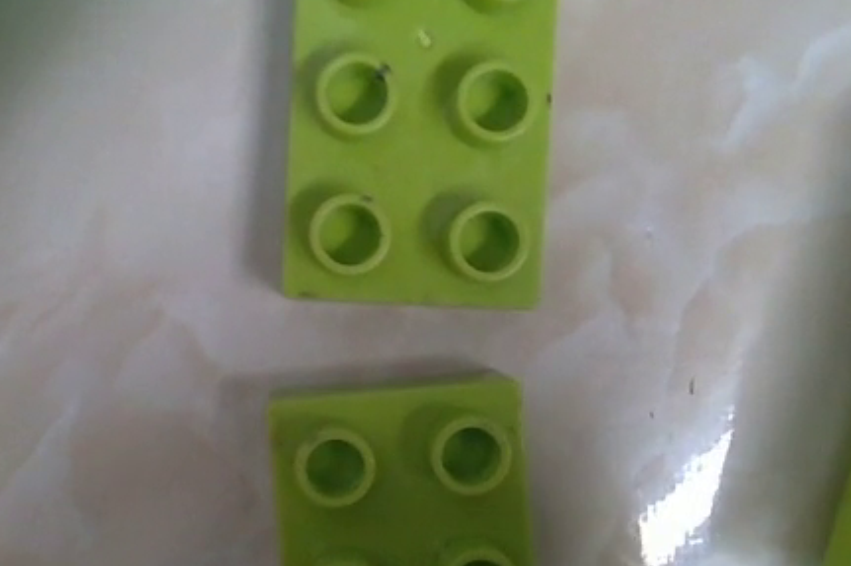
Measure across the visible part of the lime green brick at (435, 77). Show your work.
Actual size ≈ 3.1 cm
Endpoints: (294, 71), (550, 83)
Size in the image = √((550 - 294)² + (83 - 71)²) = 256 px
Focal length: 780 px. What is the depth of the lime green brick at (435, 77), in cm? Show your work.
Distance from the camera = focal length × actual size / size in the image = 780 × 3.1 / 256 = 9.4 cm
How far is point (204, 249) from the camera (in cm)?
10.3
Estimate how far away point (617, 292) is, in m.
0.105
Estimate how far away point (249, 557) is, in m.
0.106
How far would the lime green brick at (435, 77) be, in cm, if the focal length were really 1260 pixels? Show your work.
Distance from the camera = focal length × actual size / size in the image = 1260 × 3.1 / 256 = 15.3 cm
